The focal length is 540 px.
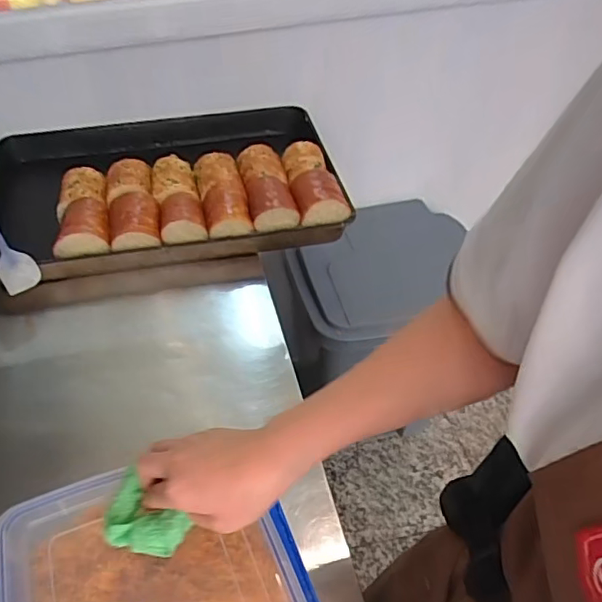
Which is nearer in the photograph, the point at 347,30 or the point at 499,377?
the point at 499,377

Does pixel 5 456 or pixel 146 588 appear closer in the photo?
pixel 146 588

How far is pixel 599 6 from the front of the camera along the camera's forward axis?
1.226m

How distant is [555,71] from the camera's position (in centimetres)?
131.7

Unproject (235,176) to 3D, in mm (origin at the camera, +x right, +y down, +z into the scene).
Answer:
(-116, -199, 946)

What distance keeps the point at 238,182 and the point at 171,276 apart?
0.190 meters

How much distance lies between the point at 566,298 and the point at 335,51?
1.020 metres

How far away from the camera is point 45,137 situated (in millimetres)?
1132

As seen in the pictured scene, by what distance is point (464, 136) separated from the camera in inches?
54.98

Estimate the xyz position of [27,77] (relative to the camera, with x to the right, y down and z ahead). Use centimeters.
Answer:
(-52.1, -41.0, 106.1)

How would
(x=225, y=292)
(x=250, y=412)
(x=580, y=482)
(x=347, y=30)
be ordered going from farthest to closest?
(x=347, y=30), (x=225, y=292), (x=250, y=412), (x=580, y=482)

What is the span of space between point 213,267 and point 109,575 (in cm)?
55.4

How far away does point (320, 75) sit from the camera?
119.5 cm

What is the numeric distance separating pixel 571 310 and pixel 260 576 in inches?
13.56

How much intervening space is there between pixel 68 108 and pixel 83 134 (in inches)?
2.62

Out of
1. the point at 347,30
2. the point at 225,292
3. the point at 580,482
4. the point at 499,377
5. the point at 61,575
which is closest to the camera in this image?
the point at 580,482

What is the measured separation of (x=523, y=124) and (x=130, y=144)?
2.940 feet

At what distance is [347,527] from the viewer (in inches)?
54.47

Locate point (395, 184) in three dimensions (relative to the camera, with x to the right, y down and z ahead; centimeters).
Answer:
(22.5, -27.5, 145.8)

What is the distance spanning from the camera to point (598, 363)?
25.1cm

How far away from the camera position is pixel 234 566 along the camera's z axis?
44.8 centimetres

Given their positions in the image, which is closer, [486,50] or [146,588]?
[146,588]

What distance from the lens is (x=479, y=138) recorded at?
1408mm
